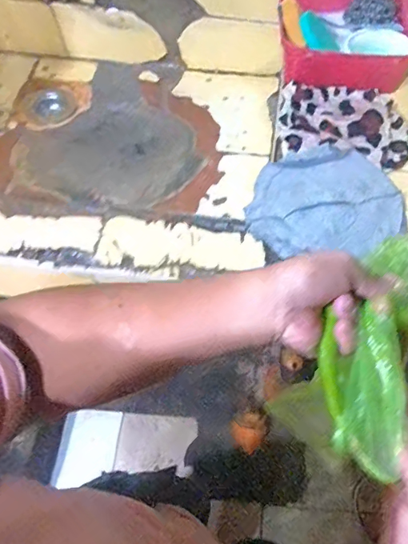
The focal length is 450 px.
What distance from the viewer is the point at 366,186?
1.865 feet

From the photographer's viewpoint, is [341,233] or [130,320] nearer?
[130,320]

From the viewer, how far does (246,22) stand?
769mm

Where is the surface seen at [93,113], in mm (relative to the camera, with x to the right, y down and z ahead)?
(-187, -273, 820)

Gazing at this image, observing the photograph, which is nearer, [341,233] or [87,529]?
[87,529]

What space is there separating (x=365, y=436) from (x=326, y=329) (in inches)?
3.18

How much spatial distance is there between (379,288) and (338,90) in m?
0.42

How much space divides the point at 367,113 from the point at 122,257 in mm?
399

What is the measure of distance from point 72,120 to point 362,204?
0.53m

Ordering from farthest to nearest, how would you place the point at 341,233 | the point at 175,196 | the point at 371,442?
the point at 175,196, the point at 341,233, the point at 371,442

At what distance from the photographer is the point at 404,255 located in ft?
1.13

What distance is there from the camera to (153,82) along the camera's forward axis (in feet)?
2.78

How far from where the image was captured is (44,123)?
0.82 meters

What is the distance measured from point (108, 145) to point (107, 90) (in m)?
0.12

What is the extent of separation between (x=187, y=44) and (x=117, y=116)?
18.3 centimetres

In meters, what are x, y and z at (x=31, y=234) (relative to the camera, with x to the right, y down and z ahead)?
(-0.202, -0.043, 0.564)

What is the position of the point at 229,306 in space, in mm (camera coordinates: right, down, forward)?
(19, 25, 319)

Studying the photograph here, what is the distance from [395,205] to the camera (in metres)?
0.56

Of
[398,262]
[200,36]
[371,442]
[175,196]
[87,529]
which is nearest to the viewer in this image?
[87,529]

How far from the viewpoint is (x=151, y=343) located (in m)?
0.32

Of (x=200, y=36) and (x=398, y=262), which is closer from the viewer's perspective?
(x=398, y=262)

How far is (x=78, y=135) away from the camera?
799mm

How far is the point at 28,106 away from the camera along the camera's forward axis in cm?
83.7
